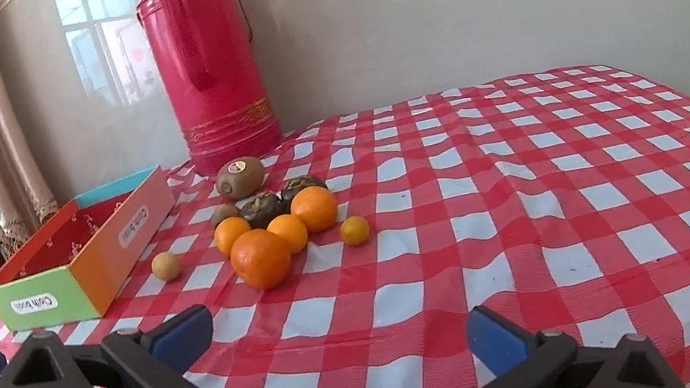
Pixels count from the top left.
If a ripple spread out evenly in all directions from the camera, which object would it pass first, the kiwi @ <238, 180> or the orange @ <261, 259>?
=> The orange
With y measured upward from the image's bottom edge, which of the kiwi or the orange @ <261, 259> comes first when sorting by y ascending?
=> The orange
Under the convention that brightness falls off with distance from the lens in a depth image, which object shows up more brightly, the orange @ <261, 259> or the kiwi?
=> The orange
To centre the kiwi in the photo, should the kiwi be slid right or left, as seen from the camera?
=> Right
